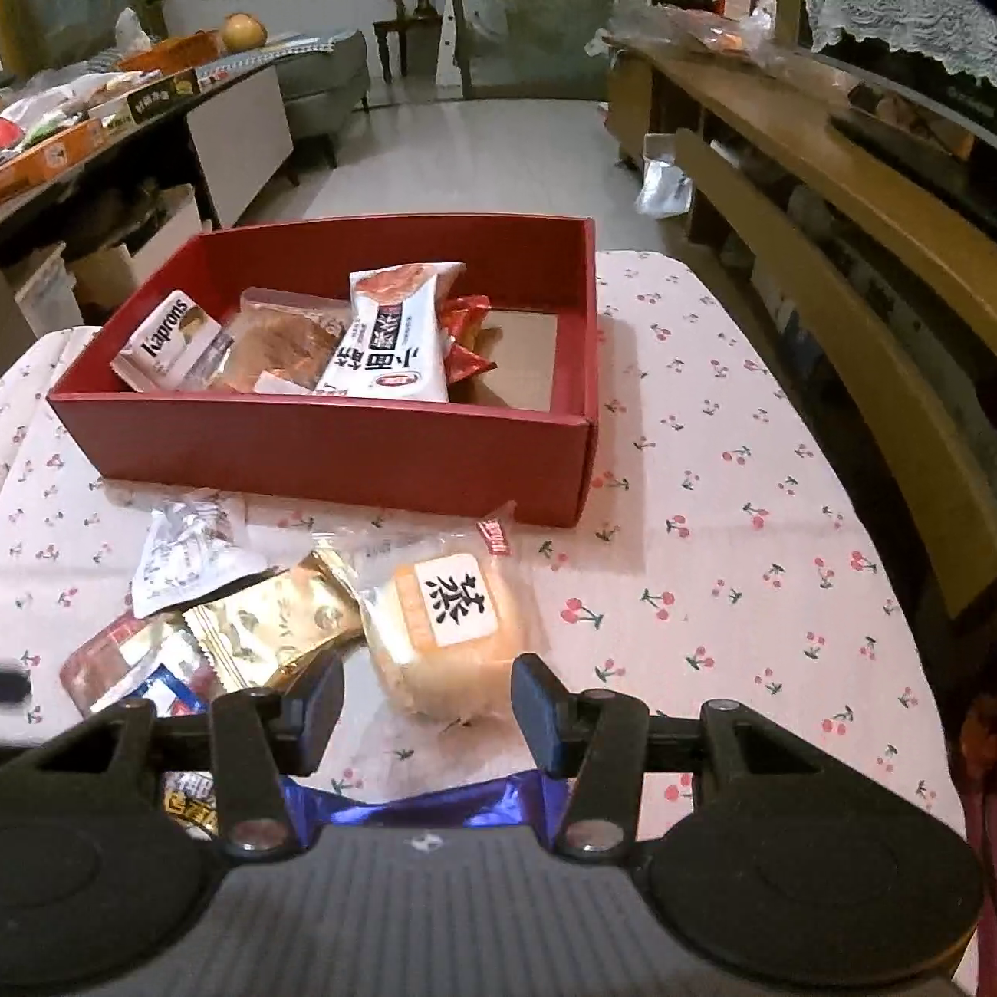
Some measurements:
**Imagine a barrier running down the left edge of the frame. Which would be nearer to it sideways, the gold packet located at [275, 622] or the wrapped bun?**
the gold packet

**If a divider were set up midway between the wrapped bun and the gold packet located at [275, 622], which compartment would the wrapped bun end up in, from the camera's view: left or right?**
right

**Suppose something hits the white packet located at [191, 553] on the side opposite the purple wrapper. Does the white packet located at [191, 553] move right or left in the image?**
right

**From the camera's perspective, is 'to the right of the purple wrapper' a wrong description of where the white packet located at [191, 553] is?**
yes

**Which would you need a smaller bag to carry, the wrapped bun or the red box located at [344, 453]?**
the wrapped bun

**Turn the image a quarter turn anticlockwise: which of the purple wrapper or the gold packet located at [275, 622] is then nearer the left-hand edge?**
the gold packet

